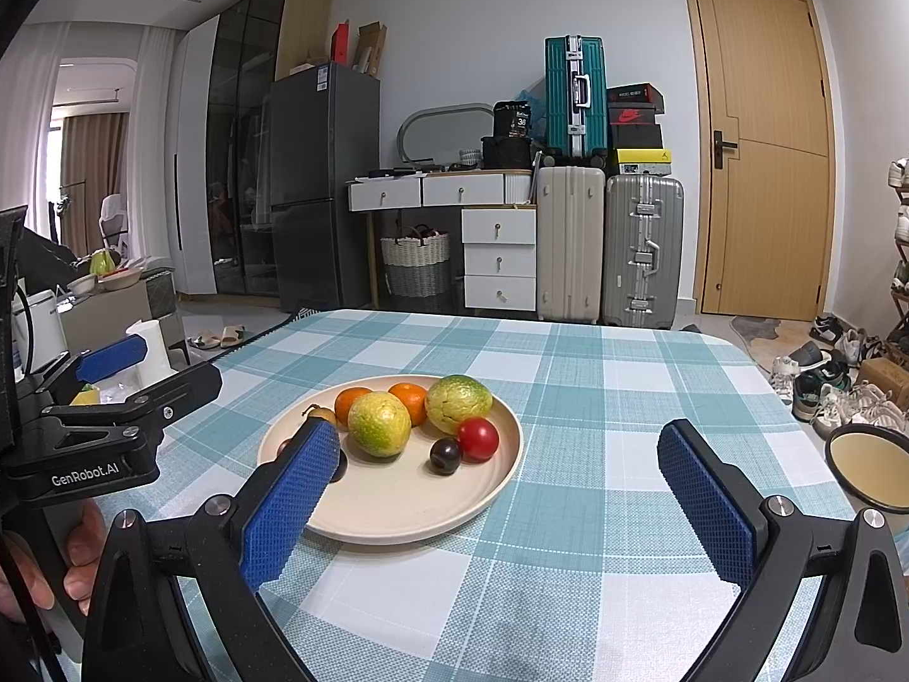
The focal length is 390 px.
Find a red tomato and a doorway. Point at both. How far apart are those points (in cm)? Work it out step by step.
Red tomato: at (479, 438), depth ≈ 26.8 cm
Doorway: at (766, 208), depth ≈ 180.4 cm
Gap in the image plane ≈ 172.7 cm
Depth gap = 180.4 − 26.8 = 153.6 cm
Straight-line distance = √(gap in the image plane² + depth gap²) = √(172.7² + 153.6²) = 231.1 cm
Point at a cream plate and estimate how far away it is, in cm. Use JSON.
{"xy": [384, 501], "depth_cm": 23.1}
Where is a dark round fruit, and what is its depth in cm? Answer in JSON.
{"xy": [443, 456], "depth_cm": 25.3}
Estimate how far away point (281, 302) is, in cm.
219.6
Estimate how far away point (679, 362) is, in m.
0.439
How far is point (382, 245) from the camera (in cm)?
192.8
